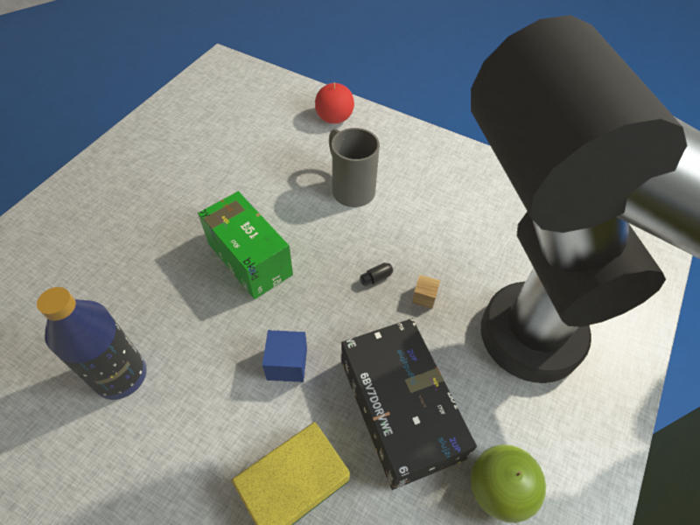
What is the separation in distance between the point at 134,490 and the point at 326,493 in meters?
0.214

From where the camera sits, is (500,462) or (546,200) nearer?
(546,200)

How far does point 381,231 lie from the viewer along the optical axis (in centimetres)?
77.5

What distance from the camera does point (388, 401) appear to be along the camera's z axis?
56.6 cm

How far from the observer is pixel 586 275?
1.551 ft

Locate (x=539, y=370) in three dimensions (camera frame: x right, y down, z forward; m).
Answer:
(0.227, 0.130, 0.617)

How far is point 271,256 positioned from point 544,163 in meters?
0.413

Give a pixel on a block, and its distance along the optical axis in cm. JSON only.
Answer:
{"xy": [425, 291], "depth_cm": 68.2}

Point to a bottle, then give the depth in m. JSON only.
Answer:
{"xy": [91, 344], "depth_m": 0.520}

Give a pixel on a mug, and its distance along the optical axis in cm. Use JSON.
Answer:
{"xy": [353, 172], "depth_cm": 73.9}

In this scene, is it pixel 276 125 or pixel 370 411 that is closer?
pixel 370 411

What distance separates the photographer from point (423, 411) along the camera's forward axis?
1.838 feet

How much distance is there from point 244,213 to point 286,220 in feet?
0.321

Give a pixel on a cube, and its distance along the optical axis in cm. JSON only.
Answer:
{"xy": [285, 356], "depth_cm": 60.7}

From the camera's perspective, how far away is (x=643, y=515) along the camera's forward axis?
1.144 metres

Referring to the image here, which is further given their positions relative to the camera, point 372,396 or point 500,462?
point 372,396

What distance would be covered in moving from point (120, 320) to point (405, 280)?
389 millimetres

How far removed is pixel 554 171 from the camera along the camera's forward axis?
0.309 metres

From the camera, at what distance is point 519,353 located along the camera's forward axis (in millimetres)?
627

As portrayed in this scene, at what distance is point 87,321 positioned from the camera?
51.5cm

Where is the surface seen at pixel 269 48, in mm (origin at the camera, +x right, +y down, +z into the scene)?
(-376, -1004, 2413)
